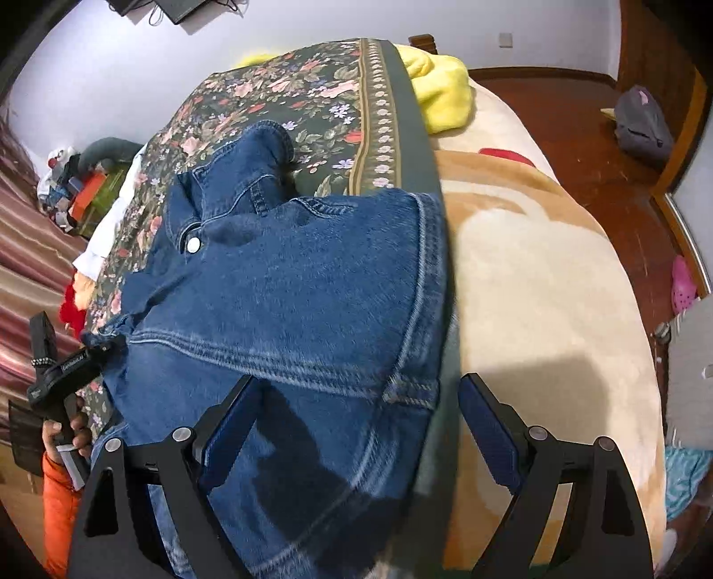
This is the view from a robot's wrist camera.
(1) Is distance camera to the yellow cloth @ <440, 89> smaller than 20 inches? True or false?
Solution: True.
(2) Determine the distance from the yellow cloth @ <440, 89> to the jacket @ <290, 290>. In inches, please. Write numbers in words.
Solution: Eleven inches.
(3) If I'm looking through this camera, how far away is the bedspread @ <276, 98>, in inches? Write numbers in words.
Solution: Twelve inches.
